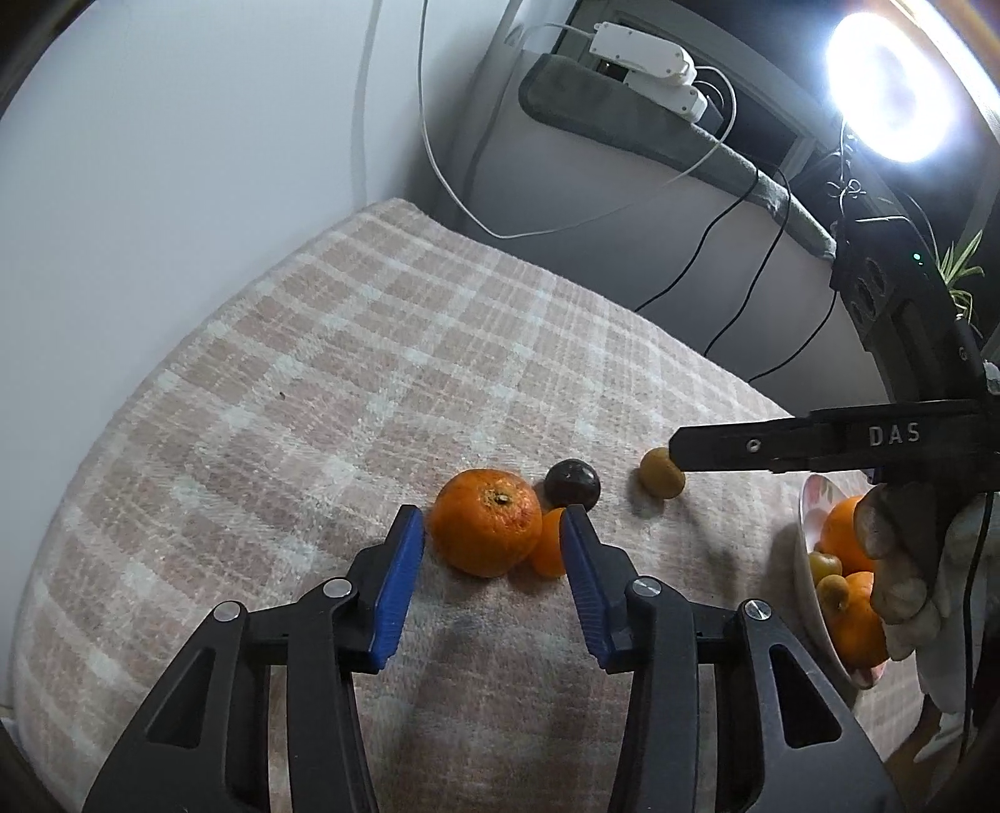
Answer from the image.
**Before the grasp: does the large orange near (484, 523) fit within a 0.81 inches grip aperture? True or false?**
False.

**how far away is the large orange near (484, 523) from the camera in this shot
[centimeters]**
12 centimeters.

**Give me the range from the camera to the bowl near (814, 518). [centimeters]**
21 centimeters.

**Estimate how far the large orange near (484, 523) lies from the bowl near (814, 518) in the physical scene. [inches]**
11 inches.

